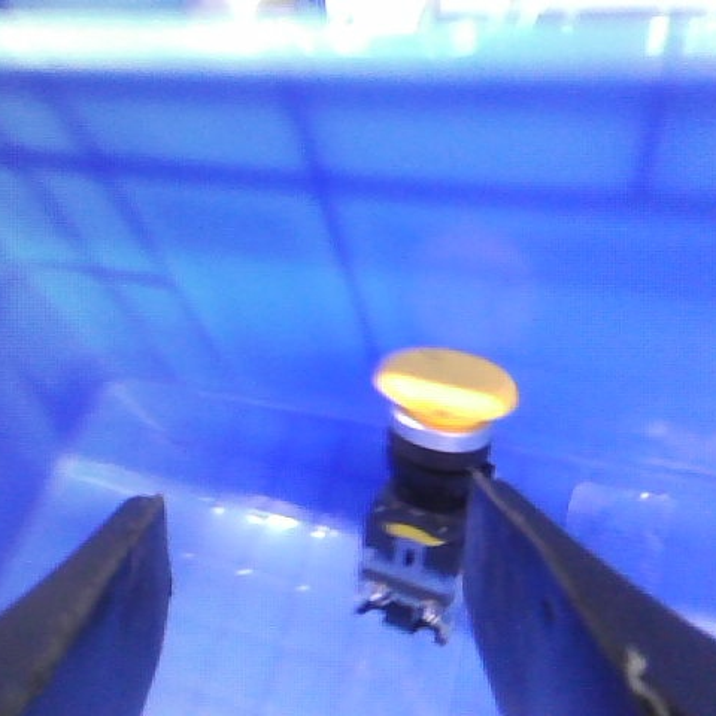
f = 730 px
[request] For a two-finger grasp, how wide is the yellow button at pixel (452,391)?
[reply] approx. 3.8 cm
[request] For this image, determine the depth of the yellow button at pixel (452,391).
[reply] approx. 20.0 cm
